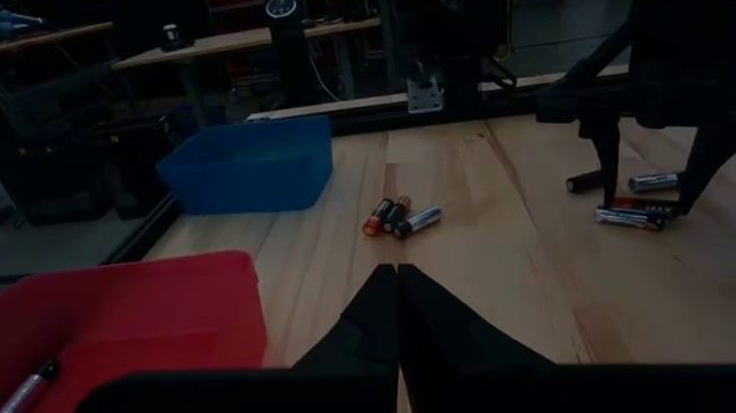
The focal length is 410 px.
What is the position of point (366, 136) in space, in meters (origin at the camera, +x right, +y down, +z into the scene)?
(-0.002, -0.106, 0.616)

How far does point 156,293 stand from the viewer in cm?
29.0

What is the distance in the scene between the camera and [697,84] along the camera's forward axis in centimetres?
24.4

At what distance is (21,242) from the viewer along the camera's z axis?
2.315 metres

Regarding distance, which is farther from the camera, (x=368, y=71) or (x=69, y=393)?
(x=368, y=71)

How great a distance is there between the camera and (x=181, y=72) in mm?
3091

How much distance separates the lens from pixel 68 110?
300.2cm

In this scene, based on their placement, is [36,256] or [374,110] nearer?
[374,110]

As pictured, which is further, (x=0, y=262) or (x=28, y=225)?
(x=28, y=225)

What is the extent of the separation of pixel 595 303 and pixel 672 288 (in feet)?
0.179

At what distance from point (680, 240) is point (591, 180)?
0.098 metres

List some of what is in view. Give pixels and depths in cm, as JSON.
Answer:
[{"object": "battery", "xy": [28, 389], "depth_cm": 27.1}]

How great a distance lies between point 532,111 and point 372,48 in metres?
2.752

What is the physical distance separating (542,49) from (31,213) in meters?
4.104

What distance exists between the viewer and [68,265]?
202.7cm

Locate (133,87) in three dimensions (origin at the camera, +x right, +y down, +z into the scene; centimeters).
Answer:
(-185.9, -93.9, 315.7)

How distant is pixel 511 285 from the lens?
0.998 ft

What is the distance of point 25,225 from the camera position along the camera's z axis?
8.299ft
